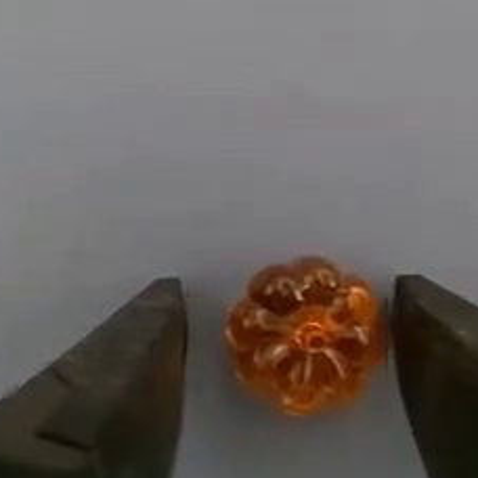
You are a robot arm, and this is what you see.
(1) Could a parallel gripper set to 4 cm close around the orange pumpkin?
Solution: Yes
